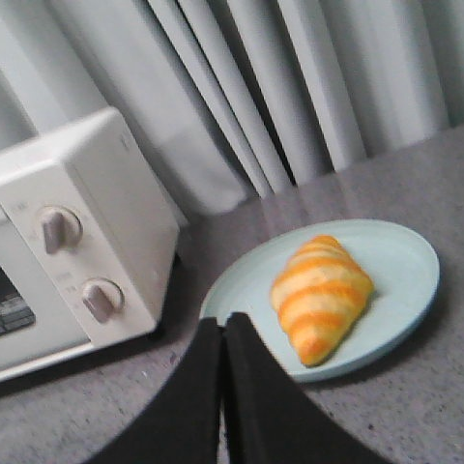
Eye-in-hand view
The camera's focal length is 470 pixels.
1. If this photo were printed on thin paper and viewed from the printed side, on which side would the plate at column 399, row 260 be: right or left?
Right.
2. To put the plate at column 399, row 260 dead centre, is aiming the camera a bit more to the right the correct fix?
Yes.
